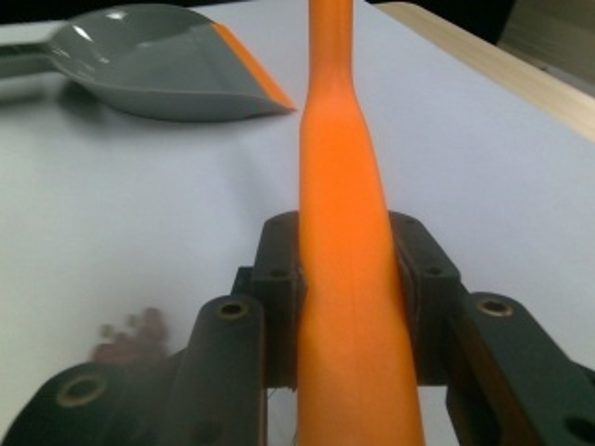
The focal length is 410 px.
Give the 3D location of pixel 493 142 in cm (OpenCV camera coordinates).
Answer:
(13.0, -5.4, 26.4)

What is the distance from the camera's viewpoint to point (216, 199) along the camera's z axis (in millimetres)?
223

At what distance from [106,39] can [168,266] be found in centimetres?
24.6

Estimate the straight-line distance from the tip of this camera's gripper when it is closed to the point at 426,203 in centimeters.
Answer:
12.7

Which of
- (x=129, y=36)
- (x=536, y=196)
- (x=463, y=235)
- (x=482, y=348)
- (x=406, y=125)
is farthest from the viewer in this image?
(x=129, y=36)

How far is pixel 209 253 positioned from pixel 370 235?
12.3 cm

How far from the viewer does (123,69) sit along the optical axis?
0.330 meters

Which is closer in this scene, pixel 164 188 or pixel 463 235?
pixel 463 235

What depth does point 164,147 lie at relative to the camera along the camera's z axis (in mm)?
258

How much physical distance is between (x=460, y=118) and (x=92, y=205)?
246 mm

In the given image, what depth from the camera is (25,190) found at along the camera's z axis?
0.750 ft

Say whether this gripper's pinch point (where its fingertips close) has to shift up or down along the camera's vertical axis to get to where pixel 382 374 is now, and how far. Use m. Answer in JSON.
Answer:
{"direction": "down", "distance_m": 0.020}

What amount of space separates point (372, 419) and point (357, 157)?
0.183 feet

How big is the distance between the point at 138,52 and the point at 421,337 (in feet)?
1.185

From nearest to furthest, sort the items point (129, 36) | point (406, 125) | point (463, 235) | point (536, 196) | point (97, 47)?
point (463, 235) → point (536, 196) → point (406, 125) → point (97, 47) → point (129, 36)

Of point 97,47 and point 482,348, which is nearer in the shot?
point 482,348

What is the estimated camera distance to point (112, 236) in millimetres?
203

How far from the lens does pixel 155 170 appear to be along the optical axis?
0.793ft

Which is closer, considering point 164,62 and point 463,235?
point 463,235

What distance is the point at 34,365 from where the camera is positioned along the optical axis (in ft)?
0.510

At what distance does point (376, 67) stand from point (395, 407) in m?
0.326

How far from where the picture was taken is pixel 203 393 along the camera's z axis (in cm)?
5.2

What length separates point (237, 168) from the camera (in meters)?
0.244

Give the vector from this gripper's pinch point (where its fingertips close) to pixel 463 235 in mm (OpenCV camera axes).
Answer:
(74, 0, 93)

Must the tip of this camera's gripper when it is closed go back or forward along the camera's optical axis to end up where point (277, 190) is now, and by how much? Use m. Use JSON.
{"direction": "forward", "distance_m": 0.117}

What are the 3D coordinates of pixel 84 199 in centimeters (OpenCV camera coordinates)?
(-11.7, -1.3, 22.3)

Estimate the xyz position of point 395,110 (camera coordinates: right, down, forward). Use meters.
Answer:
(0.071, -0.082, 0.292)
